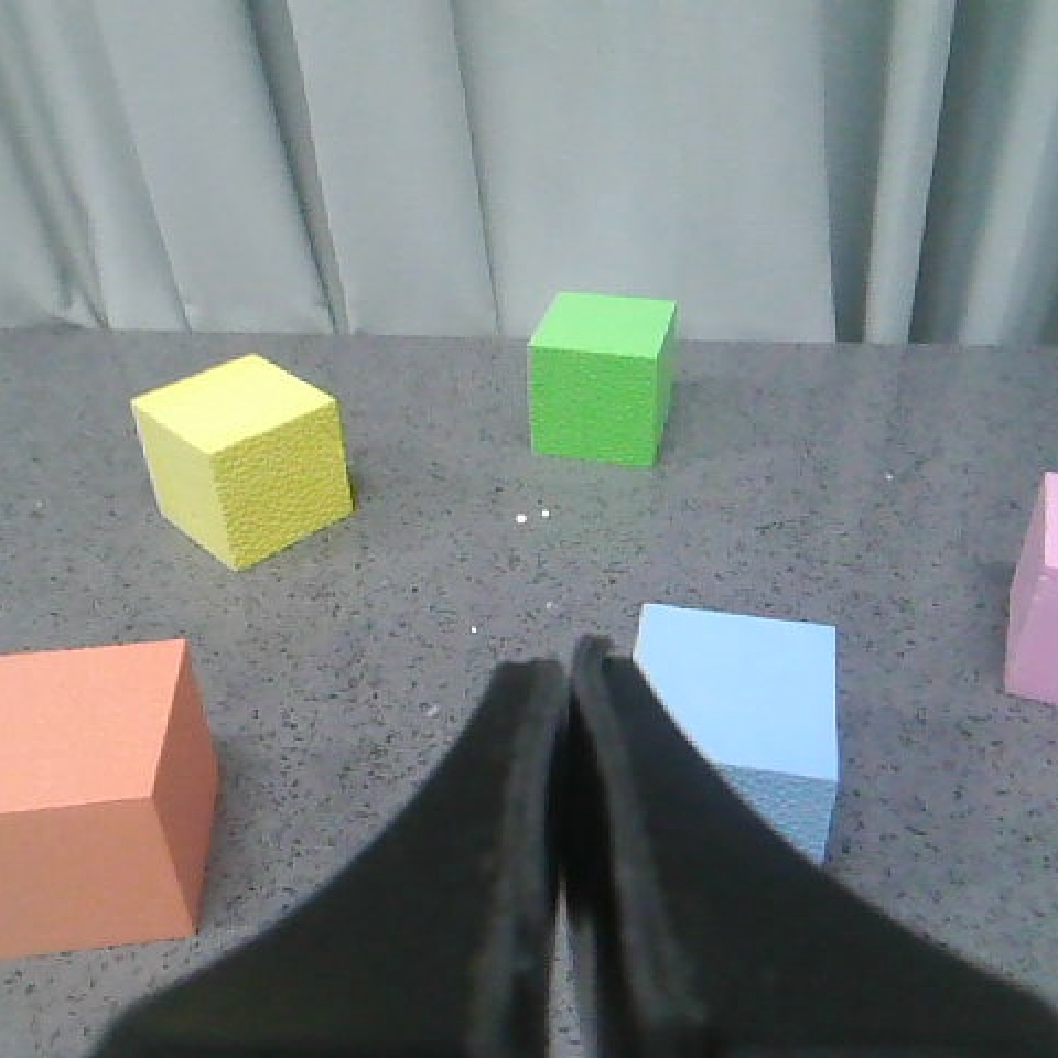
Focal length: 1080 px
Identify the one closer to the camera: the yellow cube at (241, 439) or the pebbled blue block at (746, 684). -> The pebbled blue block
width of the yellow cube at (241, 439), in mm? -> 89 millimeters
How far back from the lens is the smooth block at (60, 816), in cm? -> 28.1 centimeters
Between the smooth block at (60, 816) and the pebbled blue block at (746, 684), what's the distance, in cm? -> 18.8 centimeters
